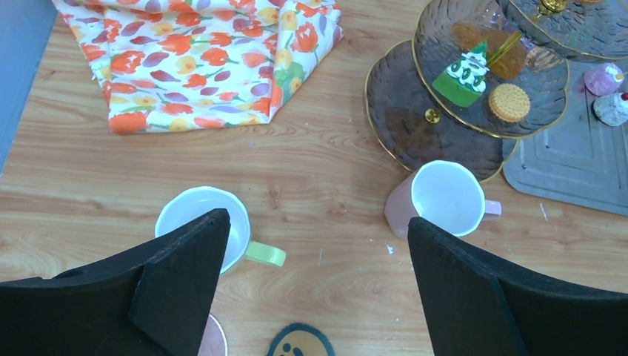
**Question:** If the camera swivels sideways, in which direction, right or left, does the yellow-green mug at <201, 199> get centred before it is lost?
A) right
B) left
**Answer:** B) left

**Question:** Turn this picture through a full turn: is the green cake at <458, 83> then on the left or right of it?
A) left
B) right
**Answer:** B) right

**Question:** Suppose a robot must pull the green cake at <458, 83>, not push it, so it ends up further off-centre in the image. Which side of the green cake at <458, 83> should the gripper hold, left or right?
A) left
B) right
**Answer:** B) right

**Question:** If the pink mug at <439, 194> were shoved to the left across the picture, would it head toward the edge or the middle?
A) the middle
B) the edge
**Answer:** A) the middle

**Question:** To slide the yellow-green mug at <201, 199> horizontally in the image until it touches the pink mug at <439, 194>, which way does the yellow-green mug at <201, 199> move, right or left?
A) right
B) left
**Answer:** A) right

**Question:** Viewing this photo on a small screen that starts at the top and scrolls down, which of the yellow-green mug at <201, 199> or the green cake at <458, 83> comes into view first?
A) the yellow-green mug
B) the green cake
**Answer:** B) the green cake

